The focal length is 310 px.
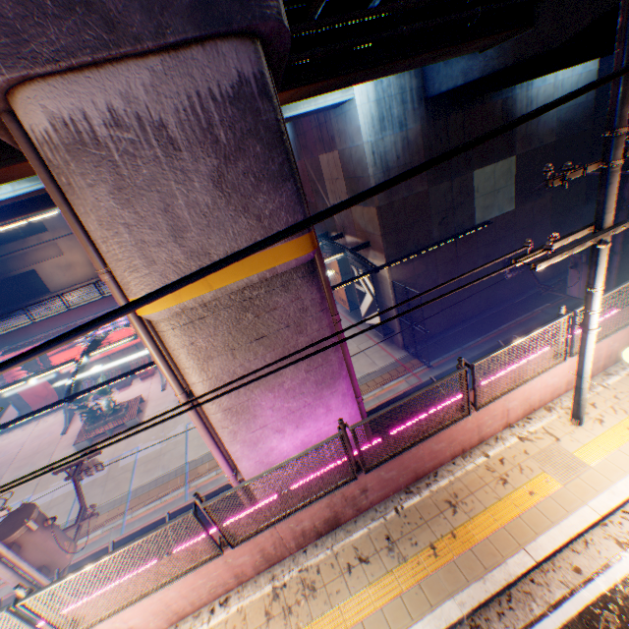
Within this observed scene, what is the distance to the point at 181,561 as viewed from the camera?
208 inches

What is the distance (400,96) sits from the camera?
47.9 feet

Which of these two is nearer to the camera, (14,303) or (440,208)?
(440,208)

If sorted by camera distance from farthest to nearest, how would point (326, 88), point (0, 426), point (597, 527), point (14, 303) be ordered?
point (14, 303) > point (0, 426) > point (326, 88) > point (597, 527)

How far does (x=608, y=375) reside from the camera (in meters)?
7.28

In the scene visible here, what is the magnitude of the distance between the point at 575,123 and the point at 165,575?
27.3 metres

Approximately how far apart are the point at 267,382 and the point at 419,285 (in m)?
14.7

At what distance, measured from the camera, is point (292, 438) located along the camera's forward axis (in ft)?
23.1

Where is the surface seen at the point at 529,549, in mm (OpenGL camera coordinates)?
(3393, -3719, -4969)

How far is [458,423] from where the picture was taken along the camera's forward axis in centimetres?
620

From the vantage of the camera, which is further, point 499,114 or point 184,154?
point 499,114

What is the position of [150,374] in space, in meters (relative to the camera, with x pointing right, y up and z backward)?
(-13.60, -5.02, -26.14)

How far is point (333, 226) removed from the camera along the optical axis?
22422mm

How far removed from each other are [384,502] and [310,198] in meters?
22.5

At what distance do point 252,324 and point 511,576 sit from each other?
5681mm

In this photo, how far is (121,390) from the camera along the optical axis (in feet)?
83.9

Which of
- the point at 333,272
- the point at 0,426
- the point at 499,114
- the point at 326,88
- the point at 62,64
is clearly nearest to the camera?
the point at 62,64

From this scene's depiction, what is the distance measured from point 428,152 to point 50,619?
19.6 m

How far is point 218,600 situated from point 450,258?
18.6 m

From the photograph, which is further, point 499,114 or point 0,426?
point 499,114

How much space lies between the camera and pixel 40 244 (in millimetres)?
38062

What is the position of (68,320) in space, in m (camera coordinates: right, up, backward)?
(-18.52, -0.48, -23.66)

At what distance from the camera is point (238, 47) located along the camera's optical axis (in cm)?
427
